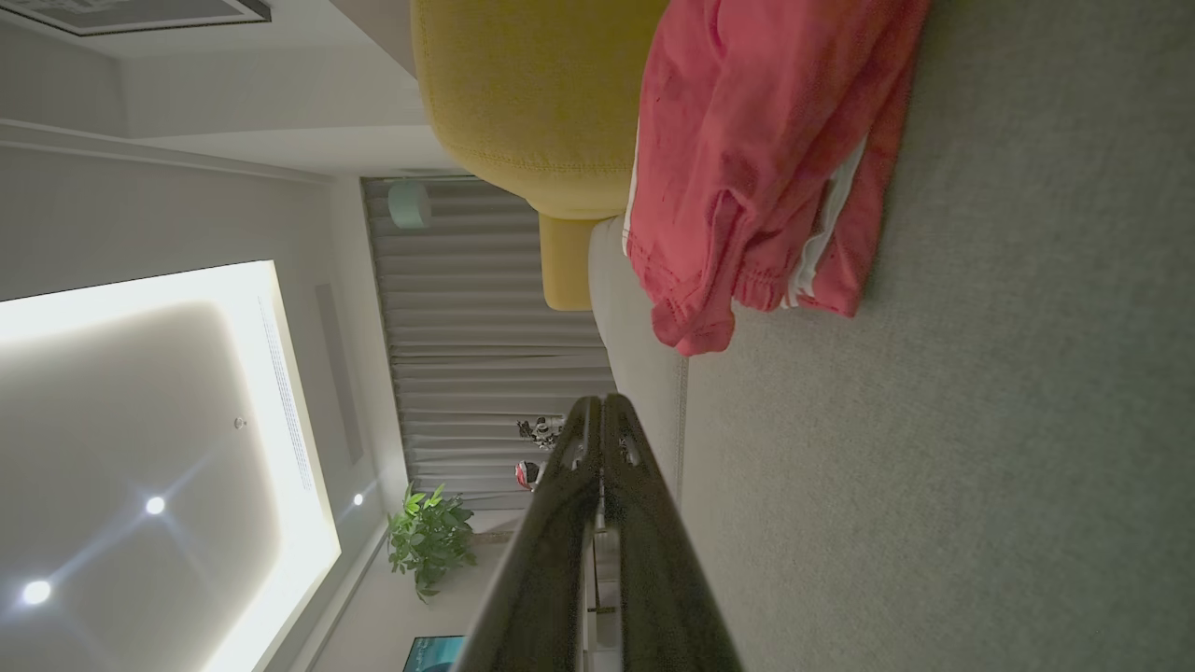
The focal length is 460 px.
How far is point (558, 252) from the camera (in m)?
2.917
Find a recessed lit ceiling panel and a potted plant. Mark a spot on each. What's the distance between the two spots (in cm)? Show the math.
Recessed lit ceiling panel: pixel (159, 401), depth ~ 202.7 cm
Potted plant: pixel (430, 537), depth ~ 357.1 cm
Offset in the image plane ~ 134.0 cm
Depth offset = 357.1 - 202.7 = 154.4 cm
Total distance = sqrt(offset in the image plane**2 + depth offset**2) = sqrt(134.0**2 + 154.4**2) = 204.4 cm
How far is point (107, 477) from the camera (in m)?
1.788
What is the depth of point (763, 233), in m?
0.175
